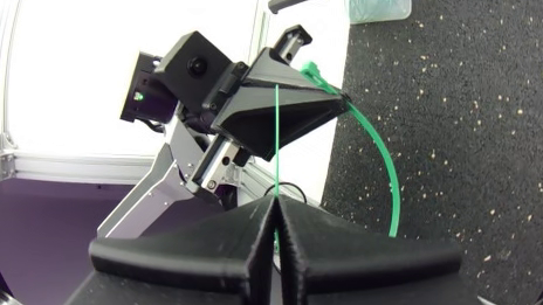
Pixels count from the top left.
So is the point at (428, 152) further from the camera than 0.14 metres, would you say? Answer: Yes.
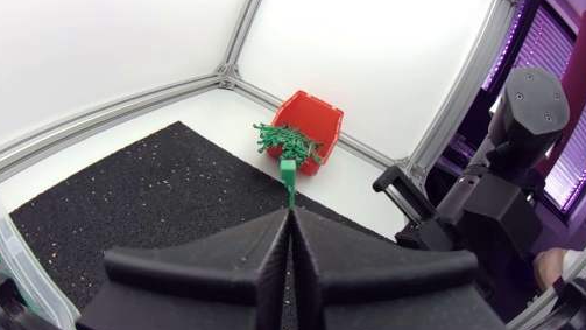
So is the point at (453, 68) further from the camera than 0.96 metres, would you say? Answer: No.
